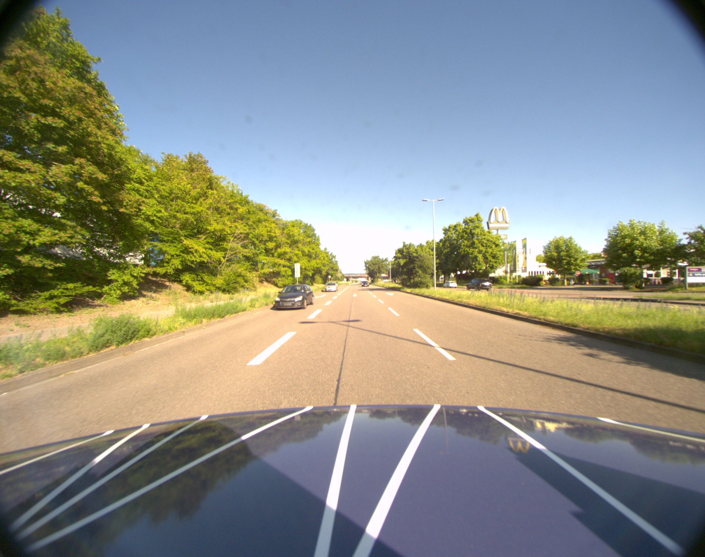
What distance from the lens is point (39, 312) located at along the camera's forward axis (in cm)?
808

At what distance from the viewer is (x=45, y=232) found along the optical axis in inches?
307

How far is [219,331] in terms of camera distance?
29.1 feet

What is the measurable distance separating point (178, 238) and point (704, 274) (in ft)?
152

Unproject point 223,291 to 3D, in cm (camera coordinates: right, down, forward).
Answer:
(-1088, 89, 2060)

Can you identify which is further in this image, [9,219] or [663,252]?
[663,252]

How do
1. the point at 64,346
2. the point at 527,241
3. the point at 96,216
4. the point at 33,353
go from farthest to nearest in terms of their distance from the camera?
the point at 527,241
the point at 96,216
the point at 64,346
the point at 33,353

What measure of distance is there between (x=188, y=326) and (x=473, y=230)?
56296mm

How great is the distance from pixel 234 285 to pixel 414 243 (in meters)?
24.2

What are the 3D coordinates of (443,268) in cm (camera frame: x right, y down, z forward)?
(2640, -369, 7306)

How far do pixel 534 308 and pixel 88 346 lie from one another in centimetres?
1292

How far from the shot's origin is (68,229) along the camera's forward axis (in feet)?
27.2

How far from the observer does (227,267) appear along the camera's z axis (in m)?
23.1

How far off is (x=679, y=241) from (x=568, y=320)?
35.1 metres

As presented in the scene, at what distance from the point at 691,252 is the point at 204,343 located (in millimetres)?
41856

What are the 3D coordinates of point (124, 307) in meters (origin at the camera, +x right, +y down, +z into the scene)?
(-10.56, 1.21, 11.43)

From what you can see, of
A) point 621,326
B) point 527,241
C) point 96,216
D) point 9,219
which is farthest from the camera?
point 527,241

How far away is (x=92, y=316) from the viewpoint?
374 inches

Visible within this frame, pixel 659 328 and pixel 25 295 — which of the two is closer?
pixel 659 328

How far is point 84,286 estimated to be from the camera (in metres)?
10.7

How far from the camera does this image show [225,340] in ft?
24.5

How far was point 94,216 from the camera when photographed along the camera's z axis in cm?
1078

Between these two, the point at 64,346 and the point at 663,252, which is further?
the point at 663,252
